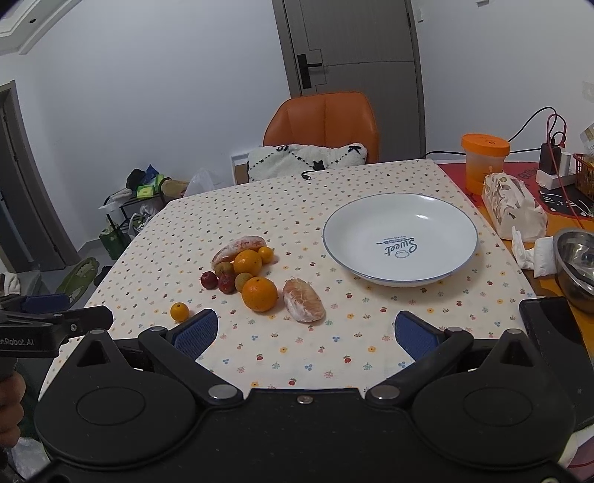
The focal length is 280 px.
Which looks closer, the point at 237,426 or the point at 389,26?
the point at 237,426

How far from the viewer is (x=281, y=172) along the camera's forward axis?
1.00 m

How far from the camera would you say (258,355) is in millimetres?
270

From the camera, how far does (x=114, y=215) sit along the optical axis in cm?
190.6

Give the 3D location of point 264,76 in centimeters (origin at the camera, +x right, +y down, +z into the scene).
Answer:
(-26.7, -109.1, 154.4)

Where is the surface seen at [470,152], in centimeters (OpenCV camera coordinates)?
(31.3, -17.6, 43.6)

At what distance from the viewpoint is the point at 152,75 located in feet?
4.80

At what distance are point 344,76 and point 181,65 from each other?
3.618 ft

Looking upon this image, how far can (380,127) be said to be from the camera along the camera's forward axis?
5.667 feet

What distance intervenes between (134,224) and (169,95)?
960 mm

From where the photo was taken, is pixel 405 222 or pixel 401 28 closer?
pixel 405 222

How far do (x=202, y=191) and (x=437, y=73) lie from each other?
1.65m

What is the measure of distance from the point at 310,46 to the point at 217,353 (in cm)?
178.8

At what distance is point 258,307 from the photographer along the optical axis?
311mm

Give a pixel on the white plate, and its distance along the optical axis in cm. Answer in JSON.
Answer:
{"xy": [400, 238], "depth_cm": 38.4}

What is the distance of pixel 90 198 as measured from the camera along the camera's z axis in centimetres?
197.2

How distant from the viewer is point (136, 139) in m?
1.72

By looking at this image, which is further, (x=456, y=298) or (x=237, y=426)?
(x=456, y=298)
